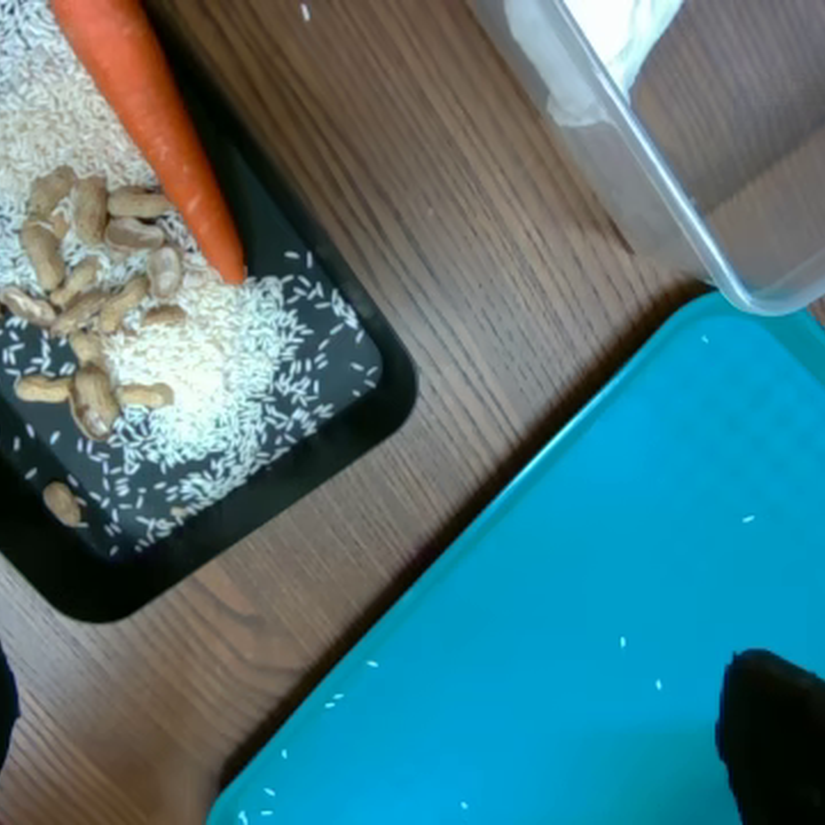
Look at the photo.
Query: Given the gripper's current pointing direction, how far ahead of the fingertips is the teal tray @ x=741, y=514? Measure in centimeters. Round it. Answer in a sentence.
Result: The forward offset of the teal tray @ x=741, y=514 from the gripper's fingertips along the approach axis is 25 cm.
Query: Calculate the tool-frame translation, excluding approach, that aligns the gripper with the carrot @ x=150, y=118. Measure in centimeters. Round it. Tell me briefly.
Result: Go 8 cm to the left and 5 cm up.
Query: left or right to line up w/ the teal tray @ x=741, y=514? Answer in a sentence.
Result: For alignment with the teal tray @ x=741, y=514, the direction of travel is right.
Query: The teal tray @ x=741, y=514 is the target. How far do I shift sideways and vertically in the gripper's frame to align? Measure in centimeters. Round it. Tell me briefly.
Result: You'd move 19 cm to the right and 14 cm down.
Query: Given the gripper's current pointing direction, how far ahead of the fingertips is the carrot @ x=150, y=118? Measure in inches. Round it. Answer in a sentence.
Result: Along where the gripper points, the separation between its tips and the carrot @ x=150, y=118 is 9 in.
